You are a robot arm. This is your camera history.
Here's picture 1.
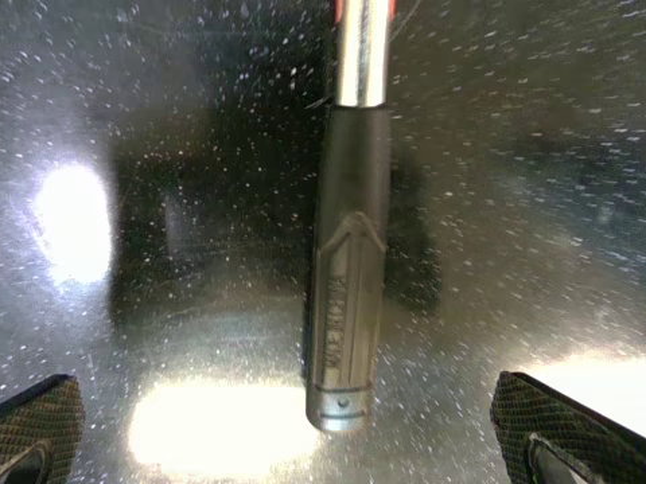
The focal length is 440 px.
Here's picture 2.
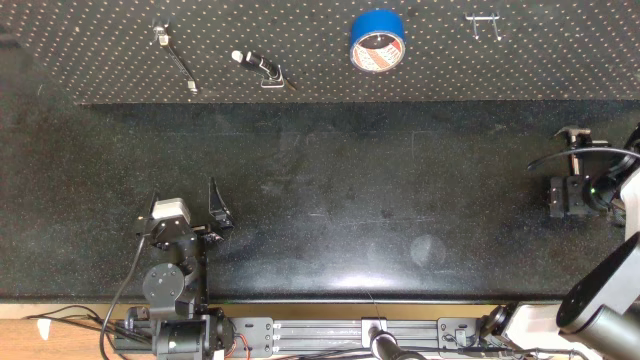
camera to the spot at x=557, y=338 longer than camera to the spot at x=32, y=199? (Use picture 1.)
Yes
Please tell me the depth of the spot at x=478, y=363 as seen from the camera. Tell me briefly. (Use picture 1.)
It's 0.121 metres away.
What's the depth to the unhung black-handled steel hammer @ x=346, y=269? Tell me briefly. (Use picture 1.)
Maybe 0.098 metres.
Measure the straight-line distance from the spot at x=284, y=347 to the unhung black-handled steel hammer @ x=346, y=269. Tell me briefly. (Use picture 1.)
Just about 0.030 metres.
